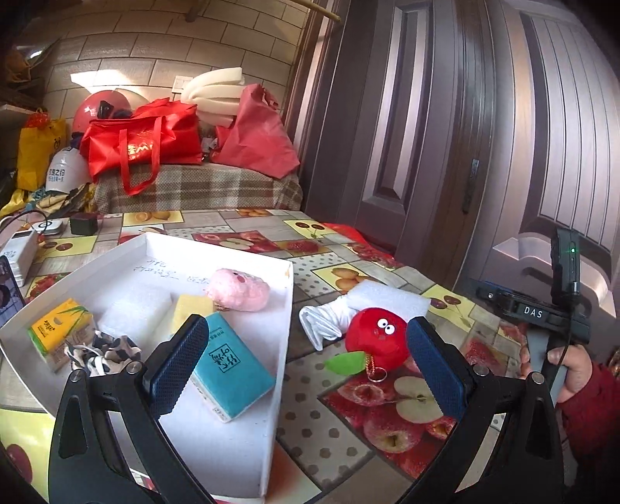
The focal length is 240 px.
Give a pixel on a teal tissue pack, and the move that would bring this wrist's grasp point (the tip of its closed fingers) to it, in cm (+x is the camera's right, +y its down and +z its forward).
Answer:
(229, 368), offset (-5.5, 4.7, 2.0)

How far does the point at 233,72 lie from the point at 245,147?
0.963ft

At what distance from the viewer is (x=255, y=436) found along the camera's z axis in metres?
0.130

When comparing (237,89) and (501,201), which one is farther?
(237,89)

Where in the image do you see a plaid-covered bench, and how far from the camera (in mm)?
(194,190), 679 mm

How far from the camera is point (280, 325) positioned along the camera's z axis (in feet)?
0.856

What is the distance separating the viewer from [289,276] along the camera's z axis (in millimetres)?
311

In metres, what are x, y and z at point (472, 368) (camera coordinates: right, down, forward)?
(0.060, 0.041, 0.064)

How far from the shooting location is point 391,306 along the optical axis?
0.776 ft

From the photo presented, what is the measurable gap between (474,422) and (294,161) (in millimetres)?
831

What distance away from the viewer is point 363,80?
83.0cm

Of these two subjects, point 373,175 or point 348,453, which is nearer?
point 348,453

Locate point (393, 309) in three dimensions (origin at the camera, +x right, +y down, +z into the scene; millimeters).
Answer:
(90, 58, 233)

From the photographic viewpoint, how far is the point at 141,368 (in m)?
0.062

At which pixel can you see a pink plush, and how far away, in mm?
(238, 289), 236 mm

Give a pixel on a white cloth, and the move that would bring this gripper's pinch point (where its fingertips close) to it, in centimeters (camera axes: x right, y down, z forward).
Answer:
(322, 322), offset (1.5, 3.2, 9.7)

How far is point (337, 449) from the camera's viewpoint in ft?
0.439

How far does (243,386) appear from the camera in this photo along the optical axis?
5.69 inches

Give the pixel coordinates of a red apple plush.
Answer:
[376, 339]

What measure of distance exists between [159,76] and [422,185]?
1.138 meters

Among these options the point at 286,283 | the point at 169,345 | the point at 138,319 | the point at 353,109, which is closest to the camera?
the point at 169,345

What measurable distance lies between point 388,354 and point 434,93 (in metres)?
0.844

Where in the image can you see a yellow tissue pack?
(58,333)
